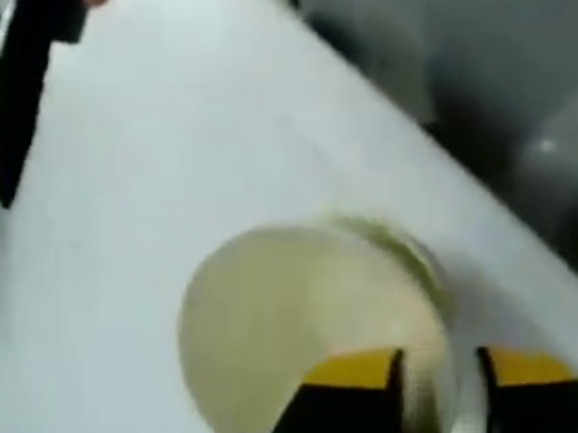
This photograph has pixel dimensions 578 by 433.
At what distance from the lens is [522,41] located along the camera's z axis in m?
0.16

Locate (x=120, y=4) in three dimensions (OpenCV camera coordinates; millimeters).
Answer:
(-284, -292, 491)

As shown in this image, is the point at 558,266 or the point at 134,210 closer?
the point at 558,266

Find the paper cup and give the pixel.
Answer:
(314,325)

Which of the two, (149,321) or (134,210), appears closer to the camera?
(149,321)

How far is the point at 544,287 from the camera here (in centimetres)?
17.8

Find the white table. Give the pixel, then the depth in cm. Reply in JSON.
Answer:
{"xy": [173, 188], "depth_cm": 32.8}

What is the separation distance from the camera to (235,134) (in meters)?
0.30

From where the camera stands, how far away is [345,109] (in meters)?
0.26

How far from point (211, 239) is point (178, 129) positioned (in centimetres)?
11.0

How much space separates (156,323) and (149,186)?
0.389 feet

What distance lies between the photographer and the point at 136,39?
42.7cm

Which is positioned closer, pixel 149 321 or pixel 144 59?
pixel 149 321

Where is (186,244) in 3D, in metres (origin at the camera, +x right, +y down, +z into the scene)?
(-0.085, 0.023, 0.309)

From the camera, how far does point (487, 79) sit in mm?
193

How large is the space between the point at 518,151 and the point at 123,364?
0.37 metres

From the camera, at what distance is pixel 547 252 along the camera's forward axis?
18.0 centimetres

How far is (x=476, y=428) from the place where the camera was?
184 mm

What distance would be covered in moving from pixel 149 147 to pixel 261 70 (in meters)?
0.14
